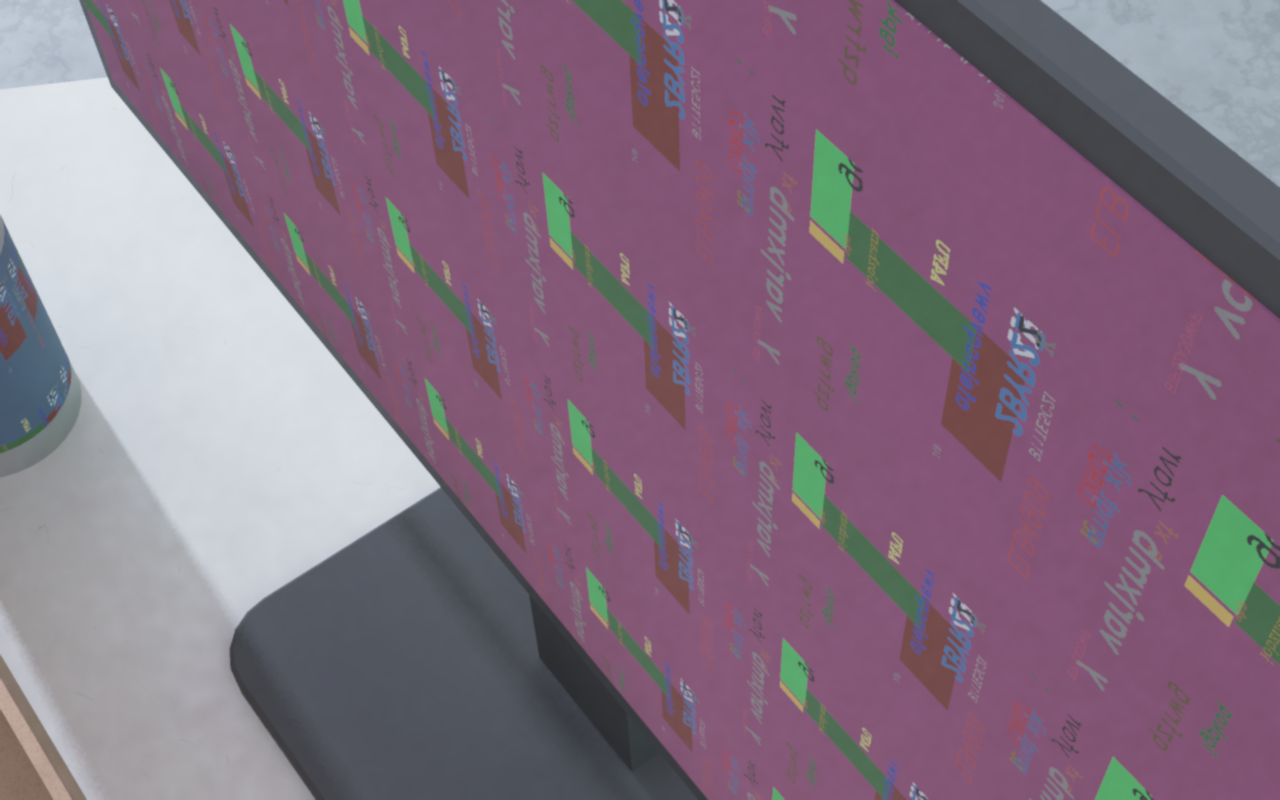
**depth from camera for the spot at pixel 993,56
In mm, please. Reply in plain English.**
Estimated at 233 mm.

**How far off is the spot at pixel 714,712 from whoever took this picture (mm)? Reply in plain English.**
486 mm, roughly.

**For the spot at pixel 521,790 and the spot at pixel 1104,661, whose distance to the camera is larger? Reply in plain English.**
I'd go with the spot at pixel 521,790.

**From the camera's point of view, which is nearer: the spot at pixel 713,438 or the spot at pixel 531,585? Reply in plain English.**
That's the spot at pixel 713,438.

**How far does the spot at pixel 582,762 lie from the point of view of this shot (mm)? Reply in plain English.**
Roughly 648 mm.

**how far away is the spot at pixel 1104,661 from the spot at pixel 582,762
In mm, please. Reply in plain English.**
approx 377 mm

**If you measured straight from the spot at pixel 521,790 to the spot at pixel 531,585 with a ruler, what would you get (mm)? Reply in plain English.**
About 99 mm, straight-line.

